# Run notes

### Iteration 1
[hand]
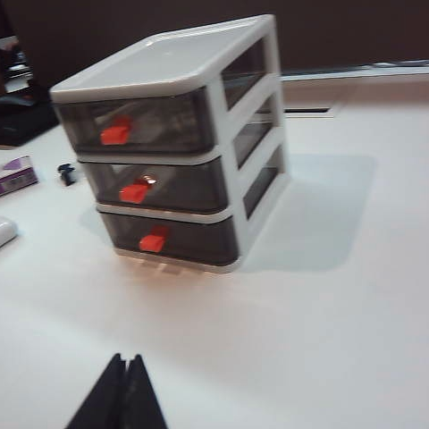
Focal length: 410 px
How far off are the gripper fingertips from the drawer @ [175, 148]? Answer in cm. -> approx. 19.8 cm

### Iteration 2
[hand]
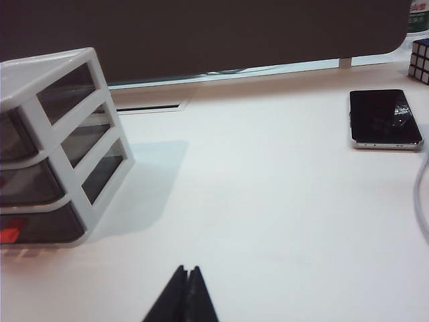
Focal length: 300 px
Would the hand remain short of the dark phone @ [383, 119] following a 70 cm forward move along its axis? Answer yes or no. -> no
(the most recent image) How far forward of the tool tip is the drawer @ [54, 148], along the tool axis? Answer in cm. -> approx. 17.6 cm
